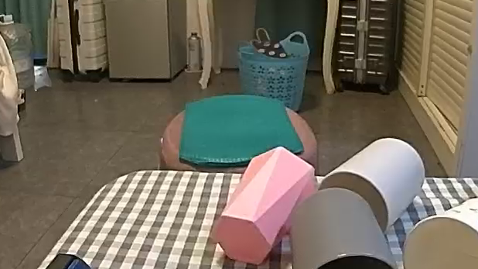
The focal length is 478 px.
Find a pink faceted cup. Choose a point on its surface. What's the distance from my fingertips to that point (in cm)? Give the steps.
Where the fingertips would meet: pixel (285, 250), depth ~ 13.1 cm
Pink faceted cup: pixel (265, 215), depth ~ 36.7 cm
Forward = object depth - fingertip depth = 36.7 - 13.1 = 23.6 cm
Right of the fingertips ~ -1.5 cm
Down from the fingertips ~ 3.4 cm
Distance = sqrt(forward**2 + right**2 + down**2) = sqrt(23.6**2 + (-1.5)**2 + 3.4**2) = 23.9 cm
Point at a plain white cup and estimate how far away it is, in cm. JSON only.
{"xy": [381, 180], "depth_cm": 38.5}
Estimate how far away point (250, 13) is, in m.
2.779
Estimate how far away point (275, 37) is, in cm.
281.0
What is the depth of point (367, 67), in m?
2.544
